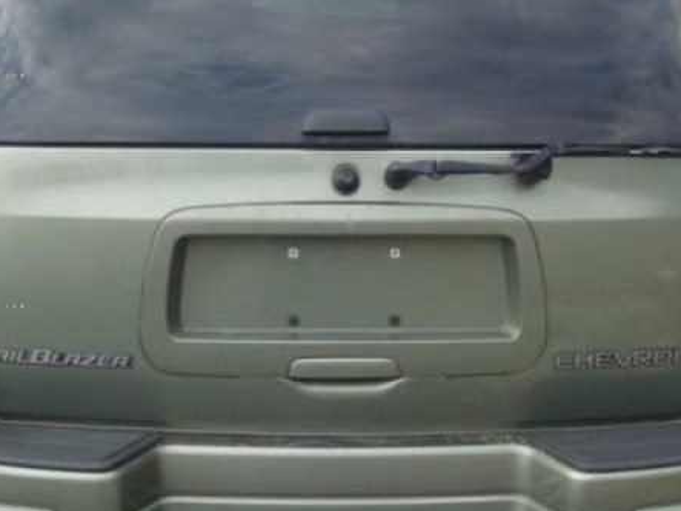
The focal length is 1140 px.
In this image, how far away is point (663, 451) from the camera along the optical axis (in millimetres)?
2491

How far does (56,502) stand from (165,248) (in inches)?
22.7

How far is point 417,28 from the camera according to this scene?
2548 mm

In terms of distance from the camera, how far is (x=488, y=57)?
252 centimetres

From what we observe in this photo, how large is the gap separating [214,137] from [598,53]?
2.88 feet

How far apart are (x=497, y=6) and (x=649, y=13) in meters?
0.36

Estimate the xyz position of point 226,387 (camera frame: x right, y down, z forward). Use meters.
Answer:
(-0.25, 0.28, 2.46)

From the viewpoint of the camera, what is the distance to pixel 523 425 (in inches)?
99.9

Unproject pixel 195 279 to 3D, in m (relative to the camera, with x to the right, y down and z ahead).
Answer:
(-0.31, 0.05, 2.44)

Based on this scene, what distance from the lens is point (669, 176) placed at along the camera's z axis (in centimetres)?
249

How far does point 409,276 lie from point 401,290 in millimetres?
34

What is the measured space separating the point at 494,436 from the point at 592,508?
0.26 meters

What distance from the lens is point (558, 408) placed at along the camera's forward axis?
253cm

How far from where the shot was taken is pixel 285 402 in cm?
248

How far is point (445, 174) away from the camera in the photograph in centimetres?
239

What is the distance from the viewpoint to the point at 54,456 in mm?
2427

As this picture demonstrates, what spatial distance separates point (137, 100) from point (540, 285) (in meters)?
0.95

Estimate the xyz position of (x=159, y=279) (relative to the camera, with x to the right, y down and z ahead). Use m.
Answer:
(-0.38, 0.05, 2.41)
